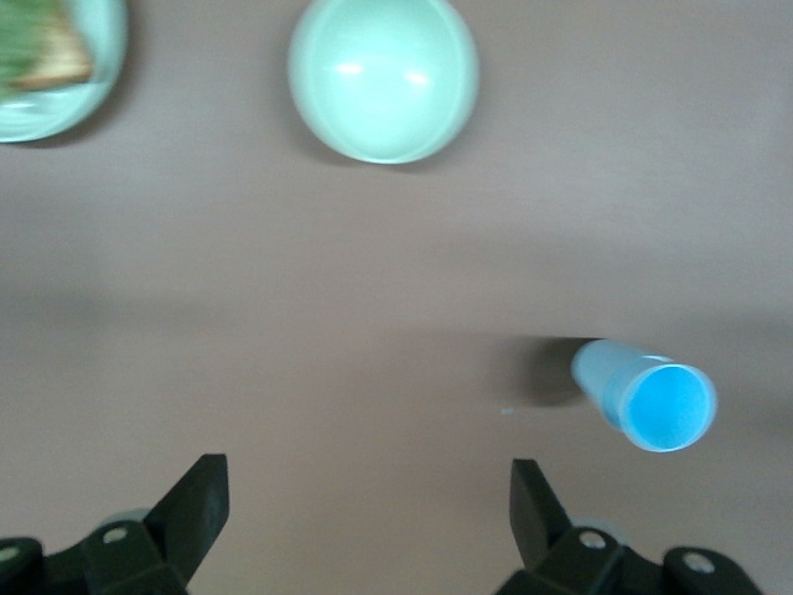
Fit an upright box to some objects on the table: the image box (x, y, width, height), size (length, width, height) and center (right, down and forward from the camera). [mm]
1. blue plastic cup: [572, 340, 145, 112], [68, 63, 137], [207, 74, 431] mm

